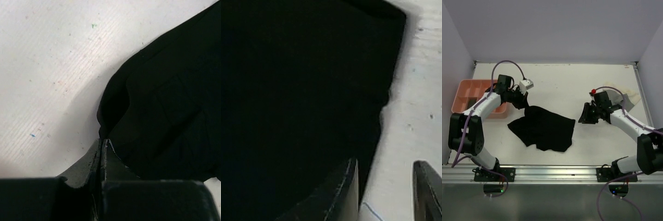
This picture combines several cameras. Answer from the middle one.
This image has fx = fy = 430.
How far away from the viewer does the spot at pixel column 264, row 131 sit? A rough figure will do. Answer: about 0.27 m
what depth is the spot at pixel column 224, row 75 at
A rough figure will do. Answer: about 0.27 m
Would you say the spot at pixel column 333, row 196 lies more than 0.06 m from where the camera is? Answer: yep
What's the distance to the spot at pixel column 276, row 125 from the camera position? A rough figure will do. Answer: about 0.26 m
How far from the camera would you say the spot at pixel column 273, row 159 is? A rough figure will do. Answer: about 0.28 m
